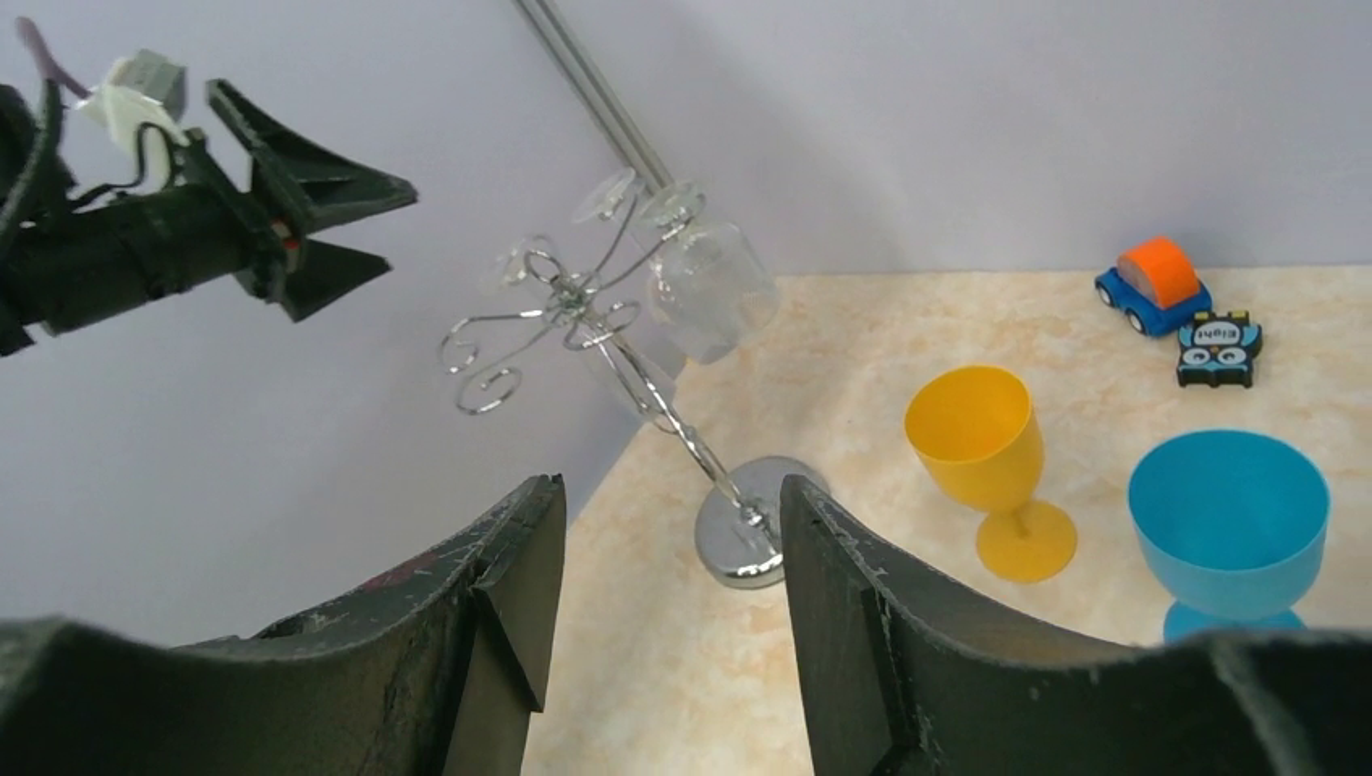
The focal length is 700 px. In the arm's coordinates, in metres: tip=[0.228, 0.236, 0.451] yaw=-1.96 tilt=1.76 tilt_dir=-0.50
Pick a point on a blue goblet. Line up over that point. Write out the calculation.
Blue goblet: at (1227, 518)
Where the gripper would land: below the picture
Offset right in the picture ≈ 0.173 m
Offset up in the picture ≈ 0.160 m
Picture right, in the arm's axes = (cos(yaw), sin(yaw)) = (cos(-1.96), sin(-1.96)) = (-0.379, -0.925)
Picture up, in the arm's axes = (-sin(yaw), cos(yaw)) = (0.925, -0.379)
Move = offset right × picture right + offset up × picture up = 0.173 × (-0.379, -0.925) + 0.160 × (0.925, -0.379) = (0.082, -0.221) m
New position = tip + move = (0.228, 0.236) + (0.082, -0.221) = (0.310, 0.015) m
Length of the move = √(0.082² + (-0.221)²) = 0.236 m
Lined up before moving (within 0.02 m)? 0.236 ≥ 0.02, so no
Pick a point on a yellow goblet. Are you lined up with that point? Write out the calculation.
Yellow goblet: at (973, 429)
Where the gripper would land: below the picture
Offset right in the picture ≈ 0.072 m
Offset up in the picture ≈ 0.277 m
Picture right, in the arm's axes = (cos(yaw), sin(yaw)) = (cos(-1.96), sin(-1.96)) = (-0.379, -0.925)
Picture up, in the arm's axes = (-sin(yaw), cos(yaw)) = (0.925, -0.379)
Move = offset right × picture right + offset up × picture up = 0.072 × (-0.379, -0.925) + 0.277 × (0.925, -0.379) = (0.229, -0.172) m
New position = tip + move = (0.228, 0.236) + (0.229, -0.172) = (0.457, 0.064) m
Length of the move = √(0.229² + (-0.172)²) = 0.286 m
Lined up (within 0.02 m)? 0.286 ≥ 0.02, so no
